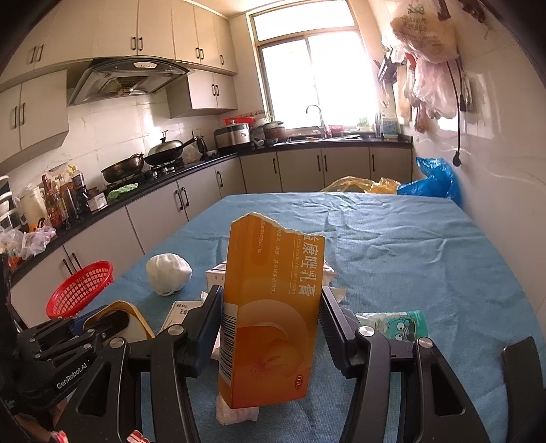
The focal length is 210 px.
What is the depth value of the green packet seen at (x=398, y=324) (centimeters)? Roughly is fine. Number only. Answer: 15
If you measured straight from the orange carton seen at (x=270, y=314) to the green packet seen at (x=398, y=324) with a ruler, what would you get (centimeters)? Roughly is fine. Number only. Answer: 14
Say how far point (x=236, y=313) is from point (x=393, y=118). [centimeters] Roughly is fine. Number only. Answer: 199
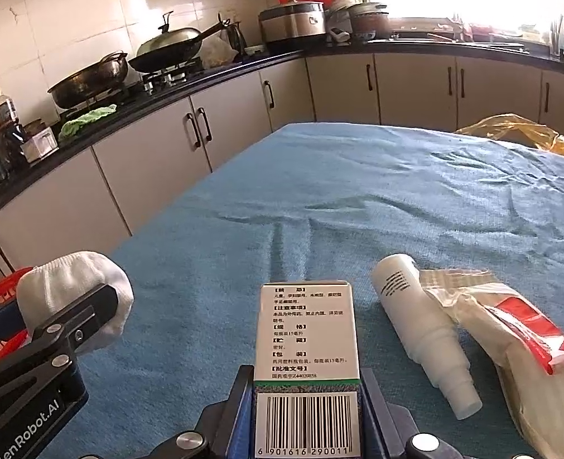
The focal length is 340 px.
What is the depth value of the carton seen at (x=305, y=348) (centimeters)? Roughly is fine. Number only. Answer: 11
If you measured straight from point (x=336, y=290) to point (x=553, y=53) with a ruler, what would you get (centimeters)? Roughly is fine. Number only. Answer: 191
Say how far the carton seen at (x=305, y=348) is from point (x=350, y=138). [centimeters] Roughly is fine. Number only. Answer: 39
